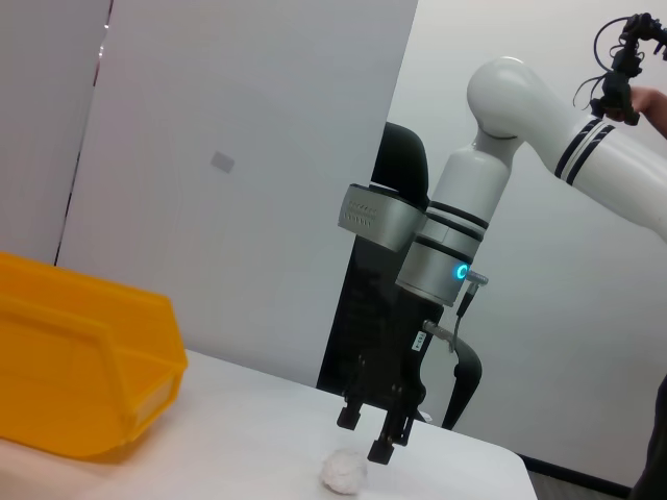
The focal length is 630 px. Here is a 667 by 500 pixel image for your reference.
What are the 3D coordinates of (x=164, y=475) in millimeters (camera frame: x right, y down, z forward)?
(-135, 186, 532)

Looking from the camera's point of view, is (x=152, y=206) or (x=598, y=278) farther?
(x=598, y=278)

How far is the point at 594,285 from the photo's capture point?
102.40 inches

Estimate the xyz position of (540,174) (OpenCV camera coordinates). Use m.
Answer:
(0.860, -0.315, 2.567)

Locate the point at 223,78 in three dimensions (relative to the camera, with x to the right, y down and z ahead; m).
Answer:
(-0.138, -0.235, 0.858)

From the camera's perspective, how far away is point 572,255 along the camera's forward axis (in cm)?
259.2

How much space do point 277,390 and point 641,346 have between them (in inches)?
89.80

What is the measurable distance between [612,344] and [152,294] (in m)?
2.44

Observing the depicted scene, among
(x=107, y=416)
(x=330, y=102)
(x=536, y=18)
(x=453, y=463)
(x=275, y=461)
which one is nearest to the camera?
(x=107, y=416)

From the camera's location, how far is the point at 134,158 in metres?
0.88

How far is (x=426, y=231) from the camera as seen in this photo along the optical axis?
2.013 ft

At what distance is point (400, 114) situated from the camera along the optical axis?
2.50 m

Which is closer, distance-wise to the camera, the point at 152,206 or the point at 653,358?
the point at 152,206

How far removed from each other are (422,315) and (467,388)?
3.347 feet

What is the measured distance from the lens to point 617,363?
8.675 feet

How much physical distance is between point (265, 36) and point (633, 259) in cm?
219.7

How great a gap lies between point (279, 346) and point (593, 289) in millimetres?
2066

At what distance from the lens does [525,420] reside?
2.71m

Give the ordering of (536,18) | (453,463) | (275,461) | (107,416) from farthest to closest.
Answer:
(536,18), (453,463), (275,461), (107,416)

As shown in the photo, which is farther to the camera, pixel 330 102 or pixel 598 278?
pixel 598 278

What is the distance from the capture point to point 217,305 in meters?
0.89

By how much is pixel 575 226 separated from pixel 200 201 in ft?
6.80

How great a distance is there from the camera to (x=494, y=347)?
267.0 cm
